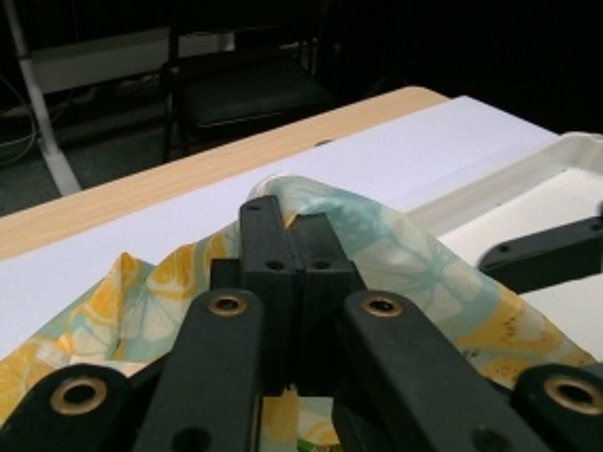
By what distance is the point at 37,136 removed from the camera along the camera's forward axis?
166.1cm

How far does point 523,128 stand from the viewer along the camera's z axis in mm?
621

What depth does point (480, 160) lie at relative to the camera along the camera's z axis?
21.73 inches

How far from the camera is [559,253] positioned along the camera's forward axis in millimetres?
164

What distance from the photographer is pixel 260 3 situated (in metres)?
1.07

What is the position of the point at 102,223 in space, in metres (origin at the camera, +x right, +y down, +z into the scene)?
(-0.199, -0.002, 0.443)

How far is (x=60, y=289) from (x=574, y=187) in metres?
0.51

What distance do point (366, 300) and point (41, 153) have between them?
6.159ft

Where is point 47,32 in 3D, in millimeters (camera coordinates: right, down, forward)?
(-980, -750, 1685)

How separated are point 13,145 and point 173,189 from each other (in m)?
1.50

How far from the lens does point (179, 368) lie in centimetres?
5.9

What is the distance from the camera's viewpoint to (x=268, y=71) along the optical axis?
1.29m

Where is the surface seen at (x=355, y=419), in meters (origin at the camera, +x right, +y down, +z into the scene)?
(0.009, 0.032, 0.077)

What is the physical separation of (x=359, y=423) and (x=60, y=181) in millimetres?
1652

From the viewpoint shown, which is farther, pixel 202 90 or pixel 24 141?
pixel 24 141

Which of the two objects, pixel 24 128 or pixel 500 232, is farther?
pixel 24 128

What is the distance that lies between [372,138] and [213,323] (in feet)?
1.74

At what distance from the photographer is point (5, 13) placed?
1.29 m

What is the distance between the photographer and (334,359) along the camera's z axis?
0.282 feet

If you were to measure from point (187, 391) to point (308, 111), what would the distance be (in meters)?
1.18

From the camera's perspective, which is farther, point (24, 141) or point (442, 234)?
point (24, 141)

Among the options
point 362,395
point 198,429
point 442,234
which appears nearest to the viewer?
point 198,429

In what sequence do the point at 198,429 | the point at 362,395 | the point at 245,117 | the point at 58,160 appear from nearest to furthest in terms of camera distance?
1. the point at 198,429
2. the point at 362,395
3. the point at 245,117
4. the point at 58,160
